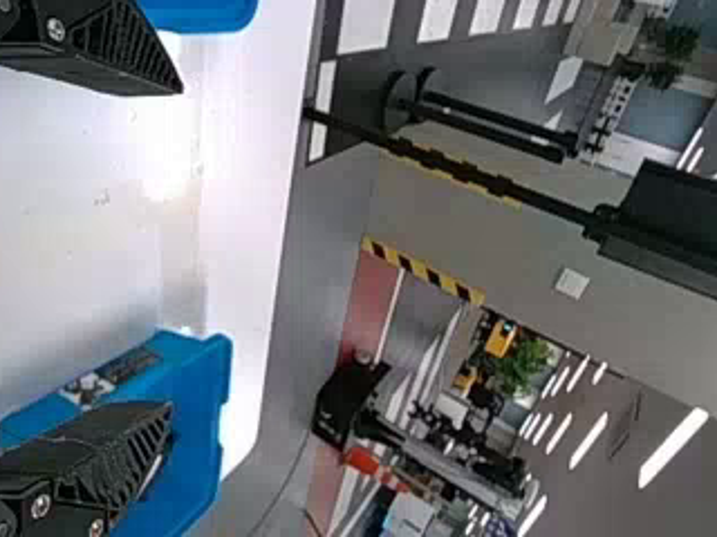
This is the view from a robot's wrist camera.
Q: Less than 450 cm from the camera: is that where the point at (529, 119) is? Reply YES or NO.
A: NO
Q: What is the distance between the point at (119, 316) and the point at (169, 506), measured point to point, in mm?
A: 324 mm
